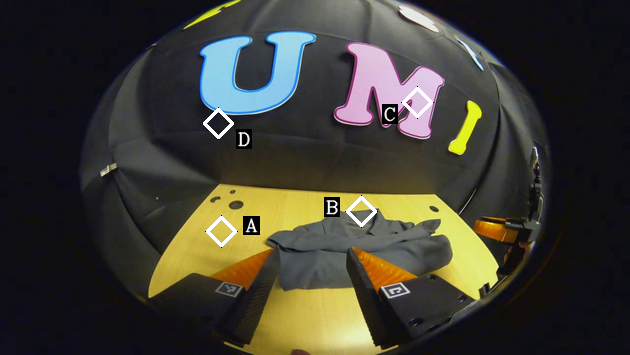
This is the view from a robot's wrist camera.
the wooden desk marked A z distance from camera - 37.4 centimetres.
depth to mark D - 38.7 centimetres.
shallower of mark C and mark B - Mark C.
